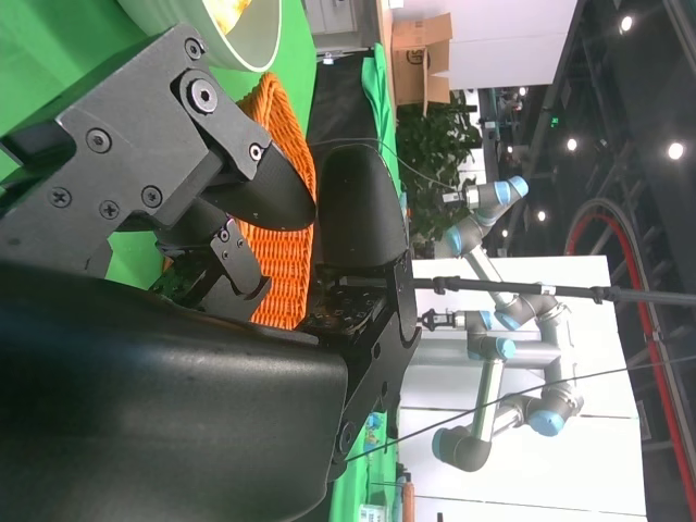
Input: please estimate depth for the spot at pixel 396,36
Output: 2.20 meters
Input: Compare the depth of the spot at pixel 598,136 and the spot at pixel 620,378. Which is farther?
Output: the spot at pixel 598,136
Input: Distance of the spot at pixel 443,434 from the lens?
Output: 1.42 meters
